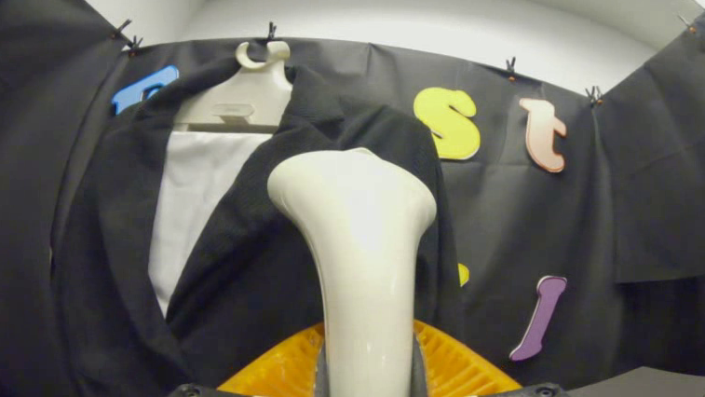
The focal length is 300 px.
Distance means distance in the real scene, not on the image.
Prompt: What's the straight distance from the spot at pixel (x=563, y=307) over to the spot at pixel (x=326, y=58)? Roughly is fine. Reply in plain English.
Response: Around 112 cm, point to point.

Prompt: How far away does the spot at pixel (x=520, y=239) sit from the point where this was shot? Roughly is fine. Reply in plain English.
Response: Around 68 cm.

Prompt: Which lies at a shorter distance from the camera: the spot at pixel (x=539, y=5) or the spot at pixel (x=326, y=58)? Reply in plain English.
Response: Pretty sure it's the spot at pixel (x=326, y=58).

Prompt: Camera distance of the spot at pixel (x=309, y=58)? Roughly is fine. Reply in plain English.
Response: Its depth is about 83 cm.

Prompt: Estimate how far from the lens the spot at pixel (x=563, y=307) is. Roughly is fine. Reply in plain English.
Response: It's 66 cm away.

Prompt: what is distance of the spot at pixel (x=368, y=143) to the camera
Roughly is fine. Reply in plain English.
Response: Estimated at 26 cm.

